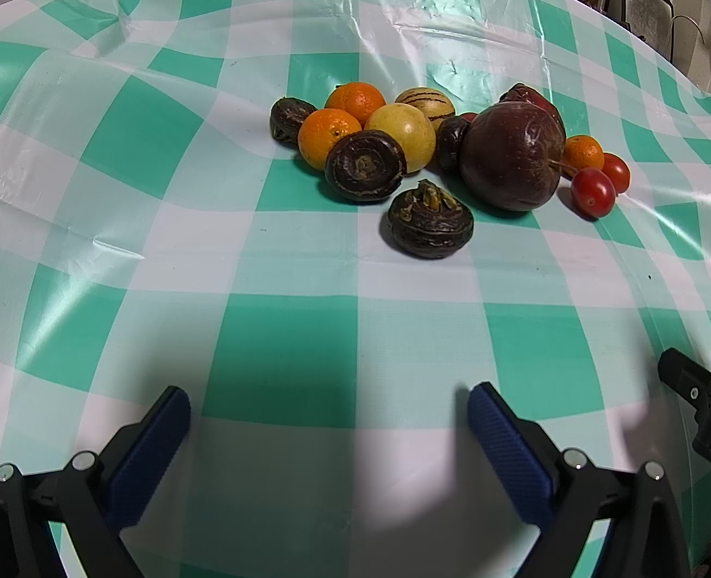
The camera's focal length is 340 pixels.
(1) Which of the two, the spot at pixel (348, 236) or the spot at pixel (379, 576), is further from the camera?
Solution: The spot at pixel (348, 236)
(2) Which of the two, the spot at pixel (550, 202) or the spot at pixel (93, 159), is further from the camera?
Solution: The spot at pixel (550, 202)
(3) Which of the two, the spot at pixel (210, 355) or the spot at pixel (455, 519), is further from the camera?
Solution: The spot at pixel (210, 355)
